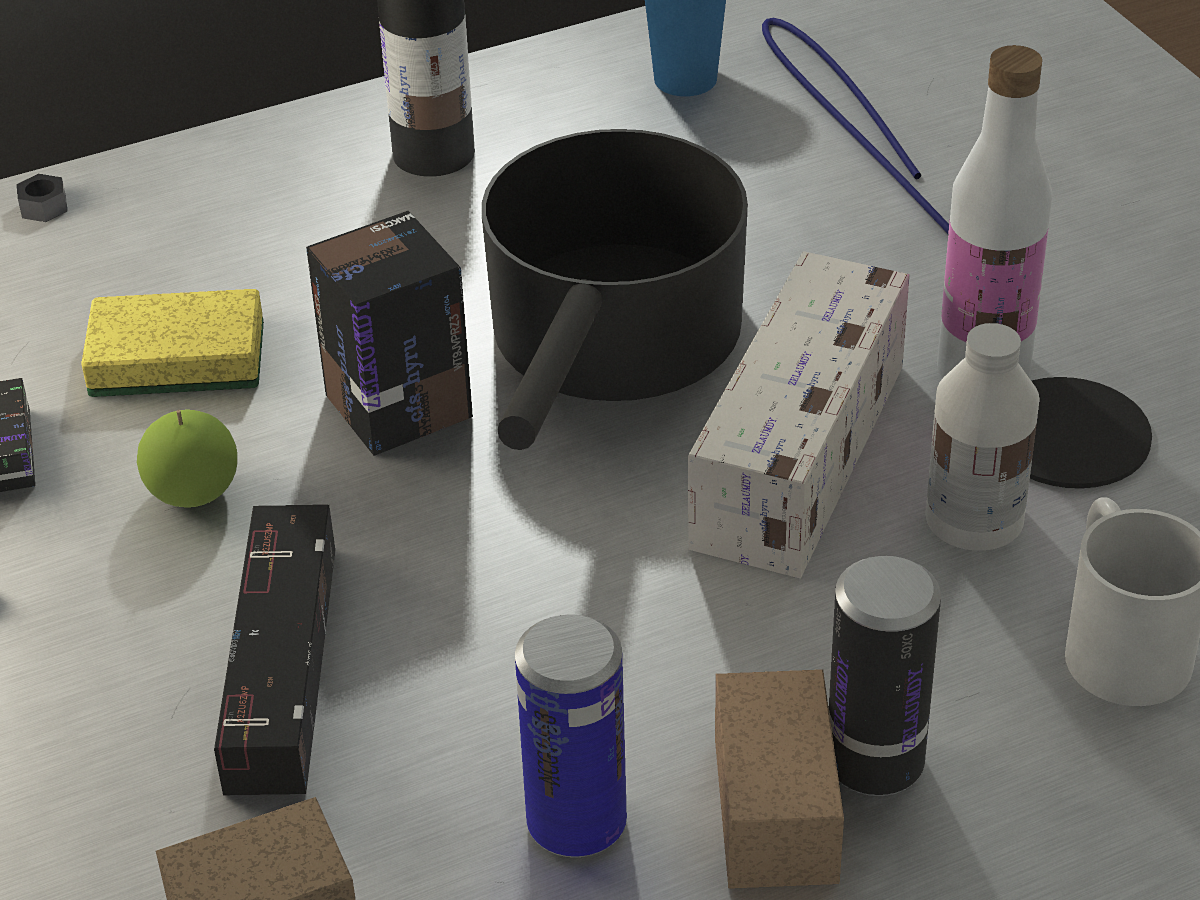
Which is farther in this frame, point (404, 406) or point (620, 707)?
point (404, 406)

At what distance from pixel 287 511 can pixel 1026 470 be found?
431 millimetres

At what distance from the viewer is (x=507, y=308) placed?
151.6 cm

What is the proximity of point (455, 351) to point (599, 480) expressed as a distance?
119 mm

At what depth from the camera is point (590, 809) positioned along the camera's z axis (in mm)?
1217

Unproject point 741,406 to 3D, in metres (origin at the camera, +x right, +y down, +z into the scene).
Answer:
(0.083, -0.025, 1.396)

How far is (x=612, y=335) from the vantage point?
1.484 metres

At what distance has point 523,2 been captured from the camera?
2.022 meters

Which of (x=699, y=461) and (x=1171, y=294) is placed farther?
(x=1171, y=294)

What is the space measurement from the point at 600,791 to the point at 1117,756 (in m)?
0.290

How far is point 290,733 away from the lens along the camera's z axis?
1.264 metres

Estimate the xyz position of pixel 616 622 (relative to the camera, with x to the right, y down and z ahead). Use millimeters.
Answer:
(9, 99, 1373)

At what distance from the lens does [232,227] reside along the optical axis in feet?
5.487

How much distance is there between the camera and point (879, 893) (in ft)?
4.013

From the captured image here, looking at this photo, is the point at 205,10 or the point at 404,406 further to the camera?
the point at 205,10

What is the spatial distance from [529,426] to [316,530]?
0.497ft

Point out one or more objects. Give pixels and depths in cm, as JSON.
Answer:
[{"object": "can", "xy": [882, 673], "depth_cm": 120.4}, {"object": "bottle", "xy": [998, 216], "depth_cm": 142.4}]

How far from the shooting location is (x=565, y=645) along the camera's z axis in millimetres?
1175
